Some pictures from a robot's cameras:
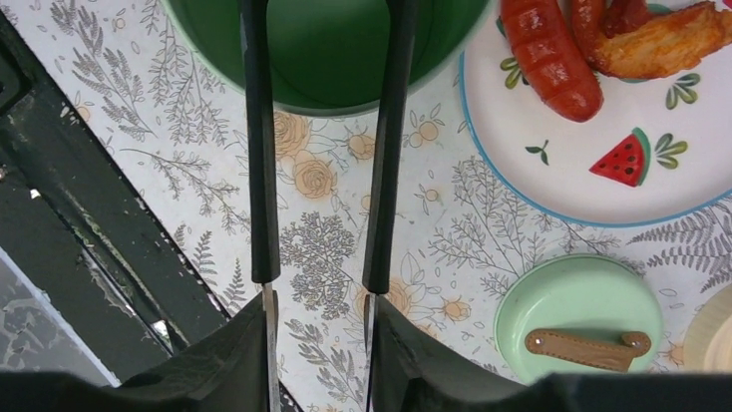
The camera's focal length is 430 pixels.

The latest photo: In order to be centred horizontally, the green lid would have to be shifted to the left.
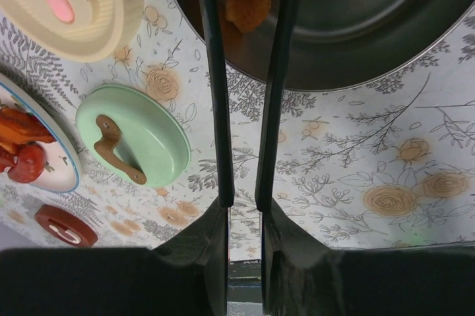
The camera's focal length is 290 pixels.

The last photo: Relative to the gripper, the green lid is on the left.
